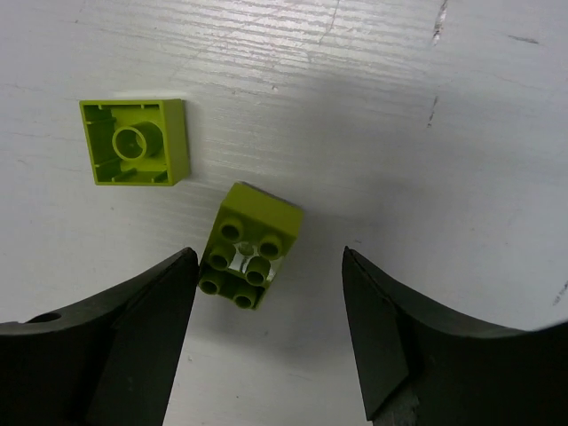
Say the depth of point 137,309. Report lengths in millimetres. 88 mm
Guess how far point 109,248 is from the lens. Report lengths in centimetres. 17.2 cm
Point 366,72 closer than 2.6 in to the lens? no
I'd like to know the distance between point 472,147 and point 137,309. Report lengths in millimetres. 136 mm
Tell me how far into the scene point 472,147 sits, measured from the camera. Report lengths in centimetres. 14.1 cm
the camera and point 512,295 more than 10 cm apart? yes
